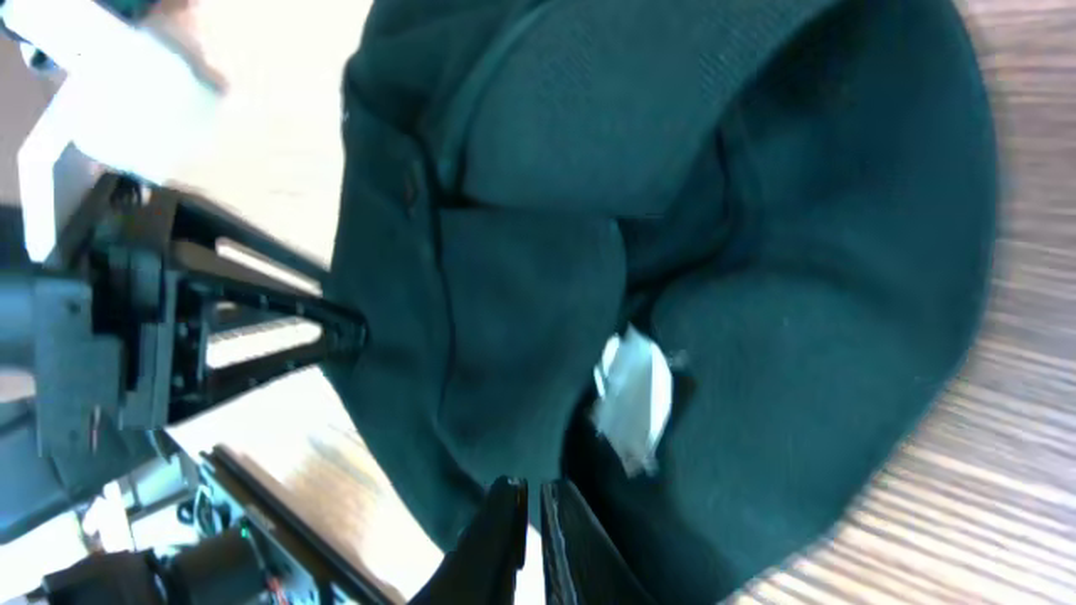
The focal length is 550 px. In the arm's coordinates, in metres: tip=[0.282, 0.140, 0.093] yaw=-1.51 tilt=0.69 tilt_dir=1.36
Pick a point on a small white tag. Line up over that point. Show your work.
Small white tag: pixel (636, 395)
Where the gripper would land: (731, 349)
Offset right in the image ≈ -0.029 m
Offset up in the image ≈ -0.022 m
Image right, in the arm's axes = (cos(yaw), sin(yaw)) = (cos(-1.51), sin(-1.51)) = (0.061, -0.998)
Image up, in the arm's axes = (-sin(yaw), cos(yaw)) = (0.998, 0.061)
Move = offset right · image right + offset up · image up = -0.029 · (0.061, -0.998) + (-0.022) · (0.998, 0.061) = (-0.024, 0.028) m
Target = tip + move = (0.282, 0.140) + (-0.024, 0.028) = (0.258, 0.168) m
Length of the move = √((-0.024)² + 0.028²) = 0.037 m
Lined up before moving (within 0.02 m)? 0.037 ≥ 0.02, so no
